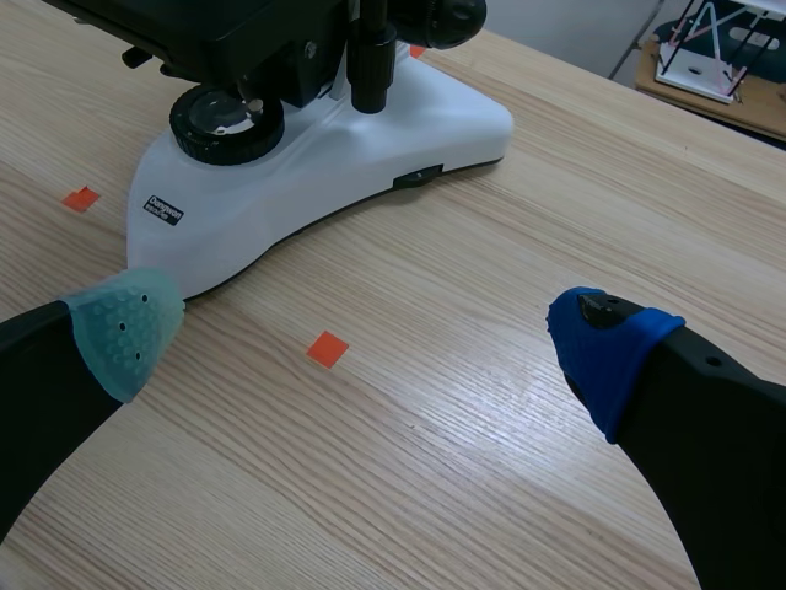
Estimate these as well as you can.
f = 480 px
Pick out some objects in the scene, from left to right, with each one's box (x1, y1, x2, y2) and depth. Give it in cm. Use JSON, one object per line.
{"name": "orange tape square", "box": [63, 187, 99, 213], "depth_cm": 34.1}
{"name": "orange tape square", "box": [307, 331, 349, 369], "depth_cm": 30.1}
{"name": "white metal stand", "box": [656, 0, 786, 104], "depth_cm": 114.4}

